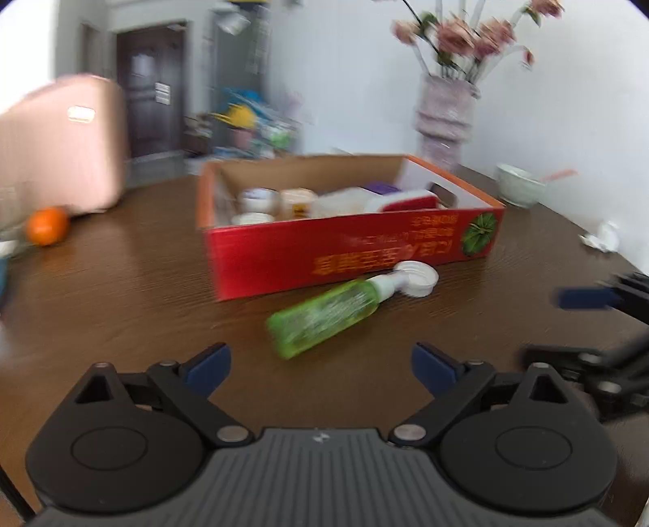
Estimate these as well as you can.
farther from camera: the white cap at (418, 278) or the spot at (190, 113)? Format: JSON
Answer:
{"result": "spot at (190, 113)"}
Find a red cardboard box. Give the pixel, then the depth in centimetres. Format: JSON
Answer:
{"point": [349, 251], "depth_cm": 26.5}
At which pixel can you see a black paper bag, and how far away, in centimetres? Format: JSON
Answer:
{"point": null, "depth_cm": null}
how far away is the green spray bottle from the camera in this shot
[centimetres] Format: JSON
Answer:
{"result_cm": 21.2}
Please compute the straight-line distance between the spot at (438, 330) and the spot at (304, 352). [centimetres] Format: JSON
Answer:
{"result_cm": 11.2}
